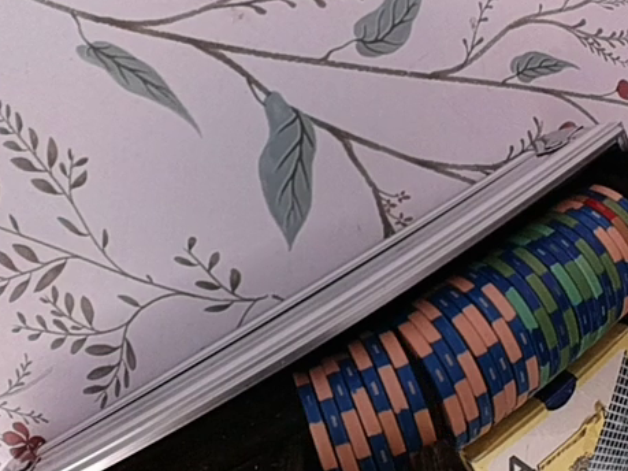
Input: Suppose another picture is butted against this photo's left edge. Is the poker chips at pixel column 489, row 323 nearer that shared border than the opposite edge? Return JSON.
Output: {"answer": "no"}
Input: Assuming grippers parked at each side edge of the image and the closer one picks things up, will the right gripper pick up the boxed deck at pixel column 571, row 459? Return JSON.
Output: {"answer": "yes"}
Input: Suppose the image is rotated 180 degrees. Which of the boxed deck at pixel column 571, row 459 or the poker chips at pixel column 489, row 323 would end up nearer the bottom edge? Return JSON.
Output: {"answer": "the poker chips"}
